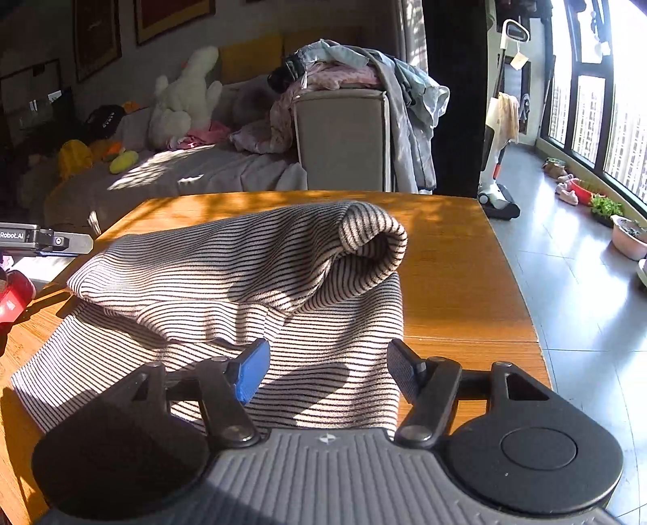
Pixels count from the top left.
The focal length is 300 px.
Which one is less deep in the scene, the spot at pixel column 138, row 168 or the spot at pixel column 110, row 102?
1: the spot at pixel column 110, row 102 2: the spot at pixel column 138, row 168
2

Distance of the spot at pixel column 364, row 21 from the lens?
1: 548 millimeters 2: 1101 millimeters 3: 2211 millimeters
2

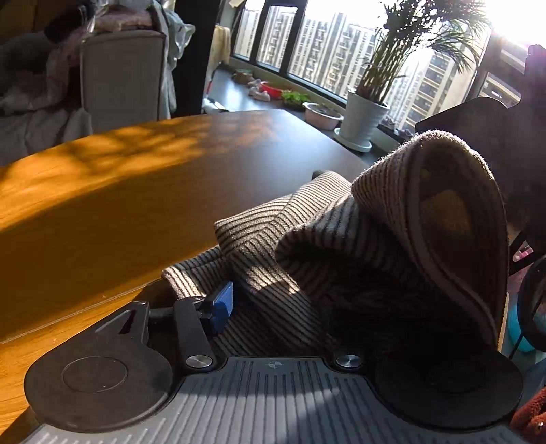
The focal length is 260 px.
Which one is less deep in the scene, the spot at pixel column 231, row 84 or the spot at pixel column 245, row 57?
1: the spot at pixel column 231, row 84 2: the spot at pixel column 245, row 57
1

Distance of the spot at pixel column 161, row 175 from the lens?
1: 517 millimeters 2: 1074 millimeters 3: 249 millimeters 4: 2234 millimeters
3

